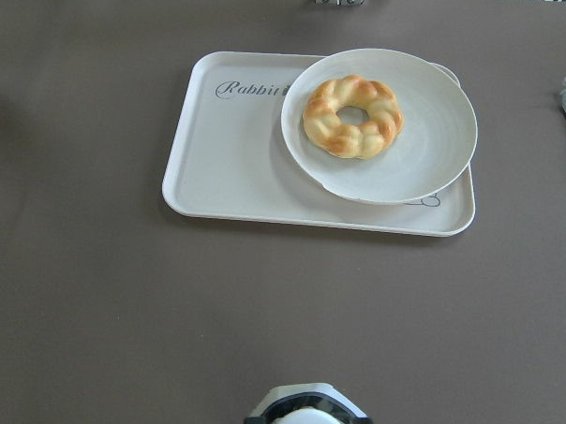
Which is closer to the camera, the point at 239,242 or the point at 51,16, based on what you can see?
the point at 239,242

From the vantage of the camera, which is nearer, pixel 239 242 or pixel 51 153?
pixel 239 242

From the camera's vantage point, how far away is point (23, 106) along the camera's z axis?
0.505 m

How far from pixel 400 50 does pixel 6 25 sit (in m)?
0.516

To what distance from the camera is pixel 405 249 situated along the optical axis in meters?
0.415

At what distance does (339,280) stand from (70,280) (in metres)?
0.250

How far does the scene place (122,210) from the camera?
0.439m

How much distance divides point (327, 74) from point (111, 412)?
398 mm

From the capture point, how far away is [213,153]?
1.534ft

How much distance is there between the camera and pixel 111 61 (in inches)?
21.10

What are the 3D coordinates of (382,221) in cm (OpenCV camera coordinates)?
(9.7, 0.9, 42.7)

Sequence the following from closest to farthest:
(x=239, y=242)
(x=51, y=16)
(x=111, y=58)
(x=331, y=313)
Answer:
(x=331, y=313)
(x=239, y=242)
(x=111, y=58)
(x=51, y=16)

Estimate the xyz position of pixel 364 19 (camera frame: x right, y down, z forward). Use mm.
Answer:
(106, -249, 563)

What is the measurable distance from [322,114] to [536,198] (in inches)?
9.06

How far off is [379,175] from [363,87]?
0.100 m

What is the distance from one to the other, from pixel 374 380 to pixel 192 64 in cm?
40.8

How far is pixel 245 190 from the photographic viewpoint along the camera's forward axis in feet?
1.462

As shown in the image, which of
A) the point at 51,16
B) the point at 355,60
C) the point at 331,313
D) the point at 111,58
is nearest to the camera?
the point at 331,313

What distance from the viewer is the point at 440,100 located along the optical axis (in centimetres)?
47.8

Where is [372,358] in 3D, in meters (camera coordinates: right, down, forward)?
(0.075, 0.124, 0.369)

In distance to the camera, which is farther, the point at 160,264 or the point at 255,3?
the point at 255,3

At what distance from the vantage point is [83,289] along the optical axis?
40.1 cm

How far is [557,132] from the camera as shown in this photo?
1.559ft
